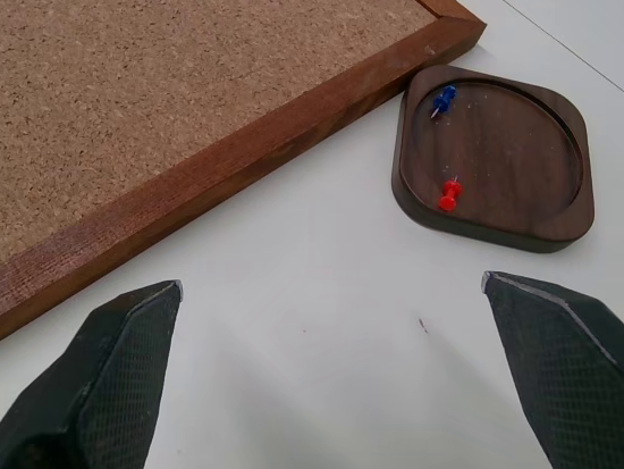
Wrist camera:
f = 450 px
Does the point at x=427, y=316 appear deeper in the image than the point at x=499, y=118? True or false?
=> false
For this image, determine the depth of the point at x=15, y=182. Answer in m.
=> 0.165
I'd like the distance from the camera to the point at x=135, y=415. Answer in m.
=> 0.073
Does the point at x=123, y=208 lie beyond 0.074m of the camera? True or false?
=> true
What's the range from the camera to the point at x=153, y=398? Answer in m.
=> 0.085
the camera and the point at x=244, y=176 less than 0.3m apart? True or false?
=> true
